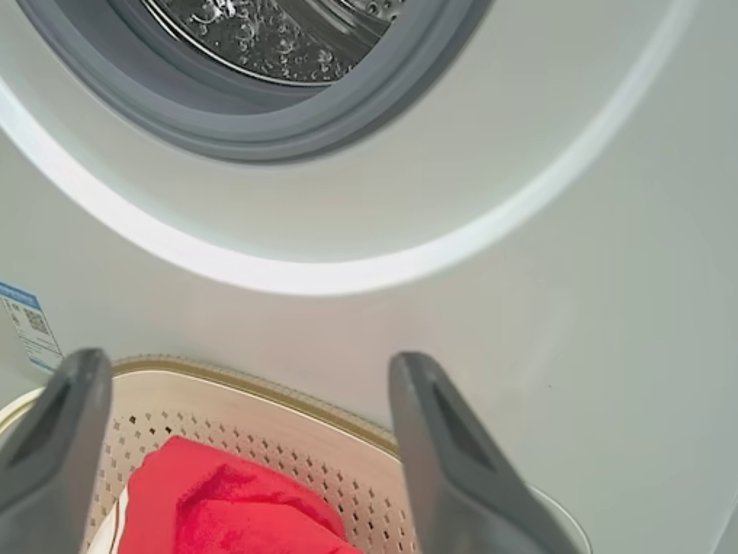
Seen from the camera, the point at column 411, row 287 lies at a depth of 396 mm.
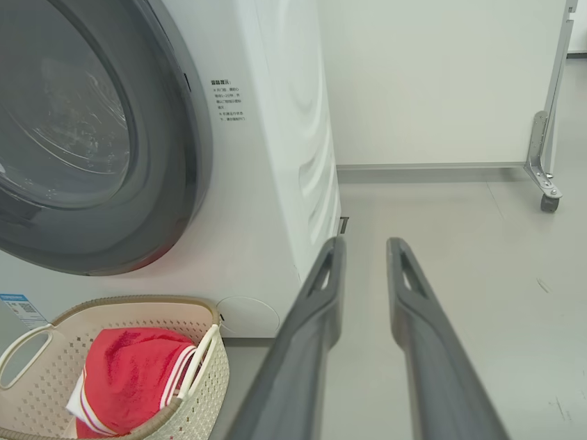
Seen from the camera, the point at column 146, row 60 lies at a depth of 379 mm.
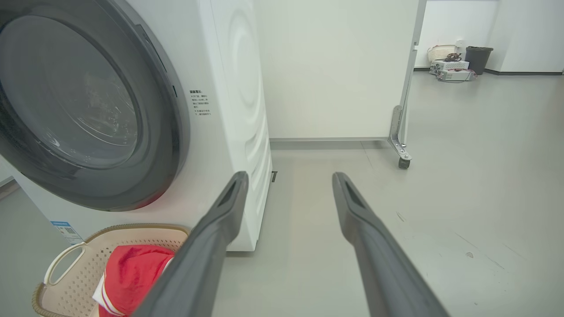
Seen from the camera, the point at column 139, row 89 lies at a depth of 354 mm.
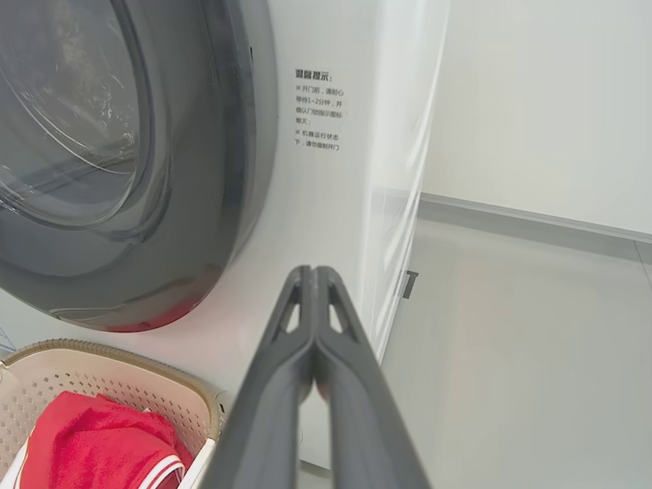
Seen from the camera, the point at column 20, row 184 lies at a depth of 401 mm.
